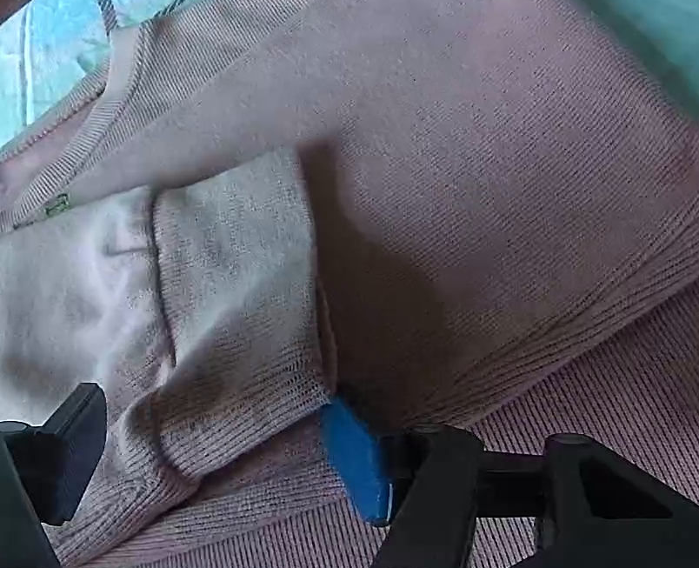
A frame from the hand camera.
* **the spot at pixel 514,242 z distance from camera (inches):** 6.6
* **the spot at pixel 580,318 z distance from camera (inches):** 5.9
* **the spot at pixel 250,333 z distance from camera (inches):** 6.7
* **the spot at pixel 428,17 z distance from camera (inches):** 8.6
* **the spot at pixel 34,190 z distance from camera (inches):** 10.7
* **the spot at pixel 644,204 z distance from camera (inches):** 6.0
